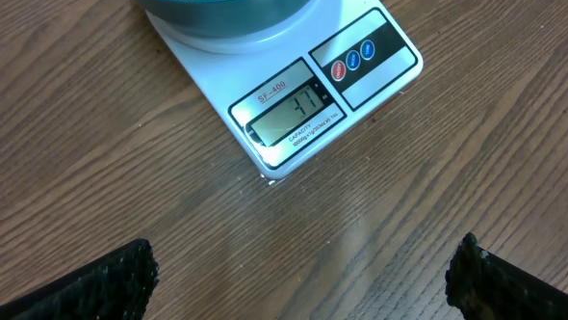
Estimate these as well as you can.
Measured left/right from the fingertips, the scale at pixel (217, 67) sits 6.6 cm to the left.
Counting only the direction the gripper points, the scale at pixel (217, 67) is ahead of the jaw tips by 15.7 cm.
